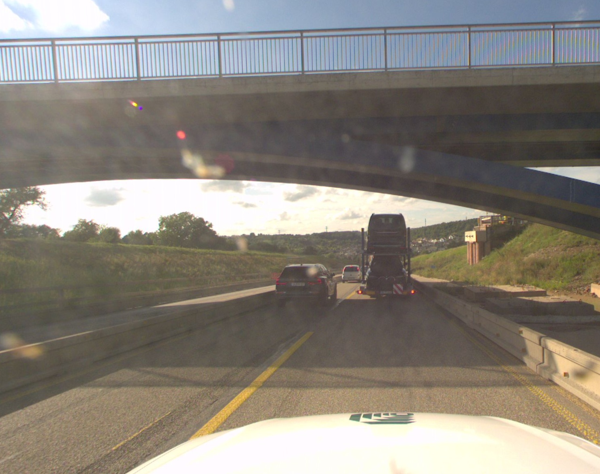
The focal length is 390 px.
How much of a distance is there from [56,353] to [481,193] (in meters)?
17.4

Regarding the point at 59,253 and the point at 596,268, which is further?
the point at 59,253

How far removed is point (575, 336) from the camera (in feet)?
22.7

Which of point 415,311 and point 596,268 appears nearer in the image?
point 415,311

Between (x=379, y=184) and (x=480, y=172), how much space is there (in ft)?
20.6

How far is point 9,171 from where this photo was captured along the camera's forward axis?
22.9 meters

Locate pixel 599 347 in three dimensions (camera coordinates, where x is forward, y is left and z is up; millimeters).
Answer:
(5861, -5204, -1886)

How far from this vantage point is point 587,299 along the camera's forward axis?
17.9m

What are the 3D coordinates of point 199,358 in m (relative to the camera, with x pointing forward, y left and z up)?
(7.02, 1.61, -2.05)

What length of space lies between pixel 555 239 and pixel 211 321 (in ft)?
94.6

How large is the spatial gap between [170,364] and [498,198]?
1667cm

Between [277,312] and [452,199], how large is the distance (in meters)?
10.5

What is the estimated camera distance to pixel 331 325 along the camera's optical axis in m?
10.1

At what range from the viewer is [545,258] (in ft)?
85.8

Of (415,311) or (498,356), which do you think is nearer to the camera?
(498,356)

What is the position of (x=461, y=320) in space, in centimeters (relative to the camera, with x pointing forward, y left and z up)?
(969, -429, -217)

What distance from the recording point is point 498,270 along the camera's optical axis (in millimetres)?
26066

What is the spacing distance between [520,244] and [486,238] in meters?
10.2

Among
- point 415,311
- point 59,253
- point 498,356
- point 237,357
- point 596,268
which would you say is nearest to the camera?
point 498,356

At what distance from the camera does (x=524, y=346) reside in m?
5.47

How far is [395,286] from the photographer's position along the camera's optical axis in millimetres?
16212

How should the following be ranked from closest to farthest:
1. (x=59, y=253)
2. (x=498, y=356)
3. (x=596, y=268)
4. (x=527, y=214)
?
(x=498, y=356) → (x=527, y=214) → (x=596, y=268) → (x=59, y=253)

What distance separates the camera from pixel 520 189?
13033 mm
